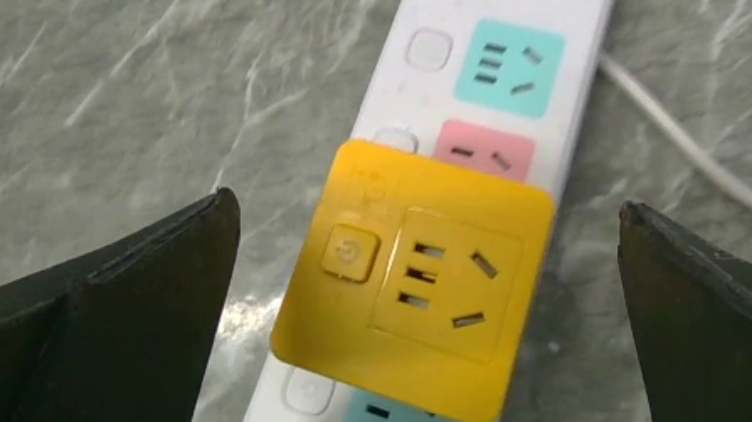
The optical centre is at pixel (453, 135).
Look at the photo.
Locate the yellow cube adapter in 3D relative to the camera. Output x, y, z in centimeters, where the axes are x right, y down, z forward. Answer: (-1.0, 3.6, 16.1)
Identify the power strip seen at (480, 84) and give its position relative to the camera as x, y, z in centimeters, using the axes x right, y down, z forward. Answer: (1.0, -1.8, 24.1)
